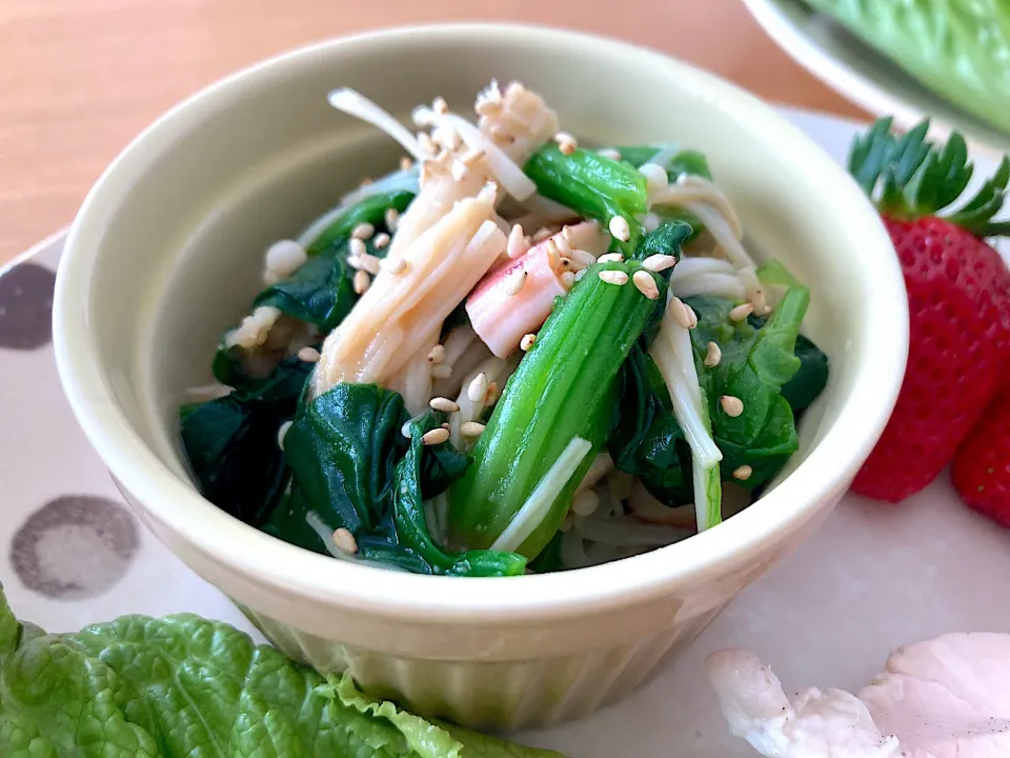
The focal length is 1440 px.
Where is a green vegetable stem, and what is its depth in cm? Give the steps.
Position in the image: (557, 401)
Edge pixels: (471, 546), (661, 227)
Apparent size = sqrt((661 - 471)**2 + (546 - 227)**2) = 371 px
True size ~ 3.8 cm
Depth = focal length * true size / apparent size = 1440 * 3.8 / 371 = 14.7 cm
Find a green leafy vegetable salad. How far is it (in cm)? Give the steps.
Position in the image: (506, 356)
Edge pixels: (180, 414), (806, 303)
Apparent size = sqrt((806 - 180)**2 + (414 - 303)**2) = 636 px
True size ~ 6.9 cm
Depth = focal length * true size / apparent size = 1440 * 6.9 / 636 = 15.6 cm
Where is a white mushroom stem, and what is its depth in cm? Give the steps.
Position in the image: (377, 119)
Edge pixels: (334, 90), (429, 155)
Apparent size = sqrt((429 - 334)**2 + (155 - 90)**2) = 115 px
True size ~ 1.4 cm
Depth = focal length * true size / apparent size = 1440 * 1.4 / 115 = 17.5 cm
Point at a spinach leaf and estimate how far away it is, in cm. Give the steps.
Position in the image: (374, 483)
Edge pixels: (296, 420), (512, 574)
Apparent size = sqrt((512 - 296)**2 + (574 - 420)**2) = 265 px
True size ~ 2.8 cm
Depth = focal length * true size / apparent size = 1440 * 2.8 / 265 = 15.2 cm
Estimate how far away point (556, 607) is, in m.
0.129
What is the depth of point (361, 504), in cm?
15.0
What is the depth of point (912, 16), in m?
0.231
